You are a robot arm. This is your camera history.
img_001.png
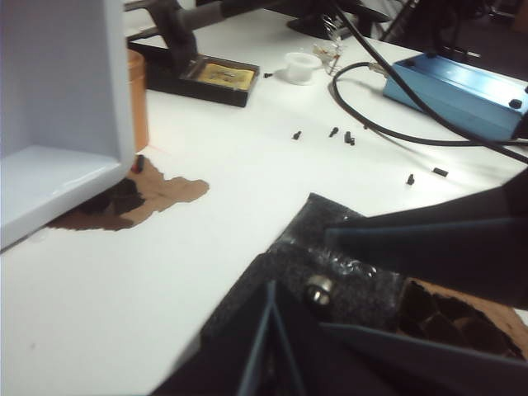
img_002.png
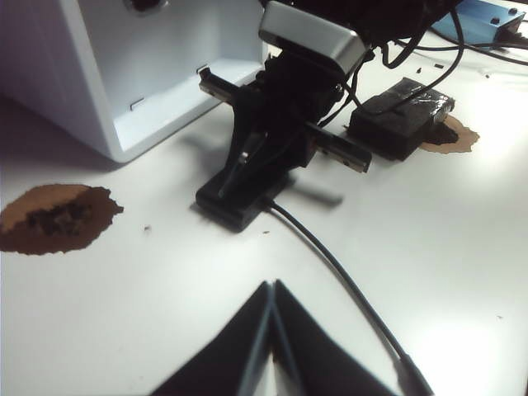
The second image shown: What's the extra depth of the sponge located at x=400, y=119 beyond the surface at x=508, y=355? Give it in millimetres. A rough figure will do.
Behind the surface at x=508, y=355, at a greater camera distance, sits the sponge located at x=400, y=119, by 131mm.
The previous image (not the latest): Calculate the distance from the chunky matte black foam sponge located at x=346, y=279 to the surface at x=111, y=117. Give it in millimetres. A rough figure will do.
distance from the chunky matte black foam sponge located at x=346, y=279 to the surface at x=111, y=117 is roughly 164mm
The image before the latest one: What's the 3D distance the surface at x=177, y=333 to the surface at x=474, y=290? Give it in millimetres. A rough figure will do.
The estimated distance from the surface at x=474, y=290 to the surface at x=177, y=333 is 131mm.
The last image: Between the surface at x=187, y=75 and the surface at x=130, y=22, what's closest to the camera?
Of the surface at x=187, y=75 and the surface at x=130, y=22, the camera is closer to the surface at x=130, y=22.
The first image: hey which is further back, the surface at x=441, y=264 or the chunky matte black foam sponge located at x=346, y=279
Checking the surface at x=441, y=264 against the chunky matte black foam sponge located at x=346, y=279, the farther from the camera turns out to be the chunky matte black foam sponge located at x=346, y=279.
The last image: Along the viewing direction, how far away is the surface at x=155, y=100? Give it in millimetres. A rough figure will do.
The surface at x=155, y=100 appears at a camera distance of 407mm.
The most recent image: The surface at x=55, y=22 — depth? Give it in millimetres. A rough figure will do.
The depth of the surface at x=55, y=22 is 266mm.
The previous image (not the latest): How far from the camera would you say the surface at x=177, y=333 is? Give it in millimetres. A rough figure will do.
The range from the camera to the surface at x=177, y=333 is 180mm.
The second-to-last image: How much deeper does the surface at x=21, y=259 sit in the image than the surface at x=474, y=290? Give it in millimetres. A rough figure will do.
Relative to the surface at x=474, y=290, the surface at x=21, y=259 is further back by 91mm.
